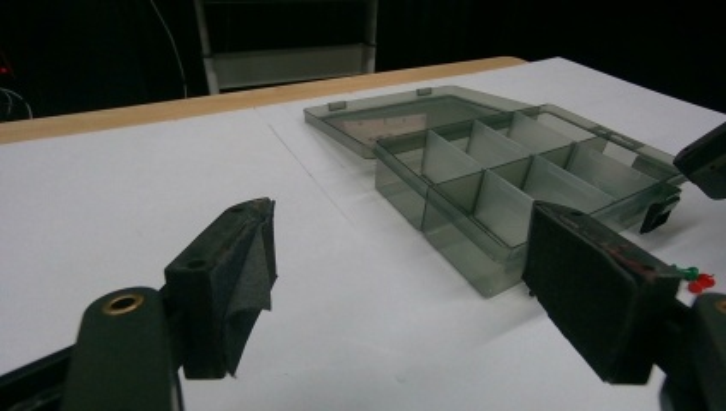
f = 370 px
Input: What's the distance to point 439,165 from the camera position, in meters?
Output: 0.289 m.
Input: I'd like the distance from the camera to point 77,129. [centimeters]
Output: 37.4 cm.
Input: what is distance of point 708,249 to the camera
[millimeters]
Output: 259 mm.
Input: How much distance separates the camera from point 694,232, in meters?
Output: 0.275 m.
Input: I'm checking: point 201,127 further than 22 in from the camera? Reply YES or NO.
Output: NO.
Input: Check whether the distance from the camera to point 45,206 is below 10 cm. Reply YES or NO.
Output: NO.
